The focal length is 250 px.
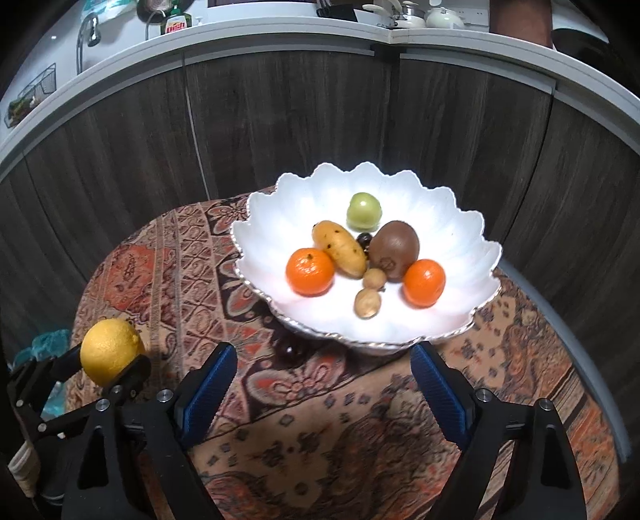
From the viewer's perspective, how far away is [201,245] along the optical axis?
0.314m

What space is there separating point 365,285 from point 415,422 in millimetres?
142

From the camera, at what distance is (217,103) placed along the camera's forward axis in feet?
1.135

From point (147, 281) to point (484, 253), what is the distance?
1.346 feet

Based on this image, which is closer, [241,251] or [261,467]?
[261,467]

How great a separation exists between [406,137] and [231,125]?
38.2cm

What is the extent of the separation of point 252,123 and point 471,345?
1.675 ft

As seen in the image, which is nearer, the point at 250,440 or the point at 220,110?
the point at 250,440

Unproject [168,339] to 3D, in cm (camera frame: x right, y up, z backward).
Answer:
(-16.0, -6.6, -21.2)

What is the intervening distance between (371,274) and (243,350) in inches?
5.70

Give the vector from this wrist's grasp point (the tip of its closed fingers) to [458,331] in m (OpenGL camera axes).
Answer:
(0.092, -0.002, -0.020)

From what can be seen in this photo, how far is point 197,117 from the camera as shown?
0.346 m

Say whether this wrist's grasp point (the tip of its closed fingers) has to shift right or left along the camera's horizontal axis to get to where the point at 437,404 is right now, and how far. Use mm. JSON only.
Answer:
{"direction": "right", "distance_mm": 44}

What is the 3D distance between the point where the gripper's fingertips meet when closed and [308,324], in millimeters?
82

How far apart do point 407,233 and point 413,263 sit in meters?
0.033

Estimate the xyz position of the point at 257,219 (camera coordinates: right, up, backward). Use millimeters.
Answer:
(-76, 64, -270)

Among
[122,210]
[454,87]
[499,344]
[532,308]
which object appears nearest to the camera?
[499,344]

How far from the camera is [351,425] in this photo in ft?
0.551

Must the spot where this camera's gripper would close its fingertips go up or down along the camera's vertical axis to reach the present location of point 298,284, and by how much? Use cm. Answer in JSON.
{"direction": "up", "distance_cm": 2.8}

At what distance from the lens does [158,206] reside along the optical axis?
42.2cm

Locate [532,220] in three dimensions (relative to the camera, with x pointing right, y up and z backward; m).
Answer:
(0.343, 0.090, -0.290)

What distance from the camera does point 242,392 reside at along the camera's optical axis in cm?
18.4

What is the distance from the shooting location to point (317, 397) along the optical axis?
0.610ft

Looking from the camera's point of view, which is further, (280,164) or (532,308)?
(280,164)

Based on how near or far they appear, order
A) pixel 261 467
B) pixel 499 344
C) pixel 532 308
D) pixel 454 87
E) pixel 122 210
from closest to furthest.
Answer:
pixel 261 467 < pixel 499 344 < pixel 532 308 < pixel 454 87 < pixel 122 210

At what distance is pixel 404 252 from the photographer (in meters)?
0.233

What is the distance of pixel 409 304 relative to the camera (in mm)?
243
